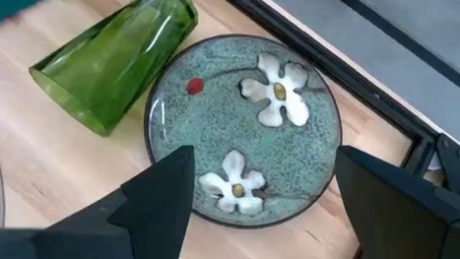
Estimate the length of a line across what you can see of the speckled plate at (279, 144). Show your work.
Physical size ≈ 21.2 cm
Edge pixels: (180, 54), (310, 204)
Apparent size = sqrt((310 - 180)^2 + (204 - 54)^2) = 198 px
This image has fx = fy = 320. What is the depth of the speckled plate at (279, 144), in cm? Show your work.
Depth = focal length * physical size / apparent size = 320 * 21.2 / 198 = 34.3 cm
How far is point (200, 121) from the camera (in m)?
0.348
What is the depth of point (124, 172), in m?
0.326
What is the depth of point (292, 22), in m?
0.404
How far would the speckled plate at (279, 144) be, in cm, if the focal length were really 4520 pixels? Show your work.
Depth = focal length * physical size / apparent size = 4520 * 21.2 / 198 = 484.0 cm
